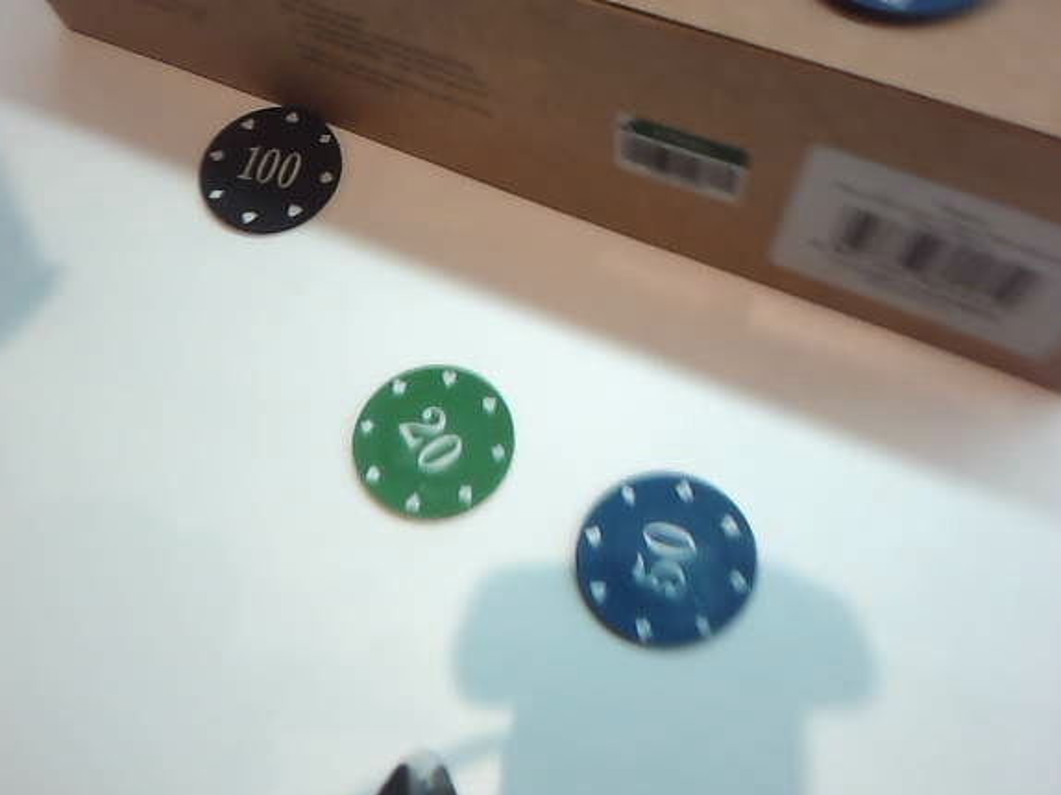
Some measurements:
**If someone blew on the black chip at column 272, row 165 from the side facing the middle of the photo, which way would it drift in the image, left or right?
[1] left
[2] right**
1

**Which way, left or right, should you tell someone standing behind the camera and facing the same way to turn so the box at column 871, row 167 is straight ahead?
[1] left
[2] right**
2

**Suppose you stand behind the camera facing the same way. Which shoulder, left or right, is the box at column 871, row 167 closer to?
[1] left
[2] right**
2

